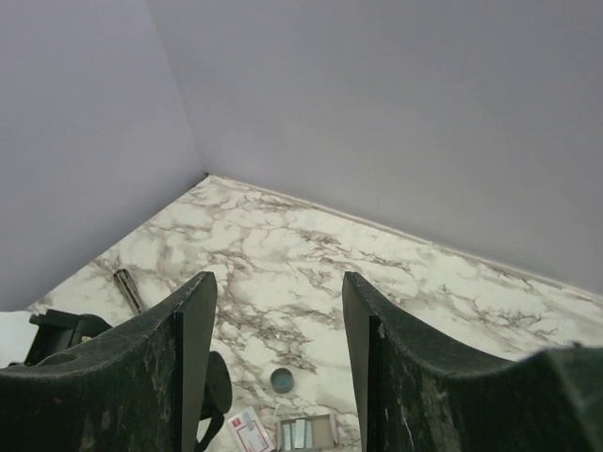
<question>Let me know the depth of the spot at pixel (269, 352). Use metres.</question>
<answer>Roughly 0.628 metres.</answer>
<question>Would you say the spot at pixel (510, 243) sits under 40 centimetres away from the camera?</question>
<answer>nope</answer>
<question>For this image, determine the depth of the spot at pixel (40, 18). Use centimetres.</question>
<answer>Depth: 69.2 centimetres.</answer>
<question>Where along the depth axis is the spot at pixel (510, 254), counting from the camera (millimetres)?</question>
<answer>694 millimetres, roughly.</answer>
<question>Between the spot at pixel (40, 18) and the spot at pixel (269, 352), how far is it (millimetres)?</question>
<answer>Roughly 687 millimetres in a straight line.</answer>
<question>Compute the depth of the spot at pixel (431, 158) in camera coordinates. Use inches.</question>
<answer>I'd say 26.4 inches.</answer>
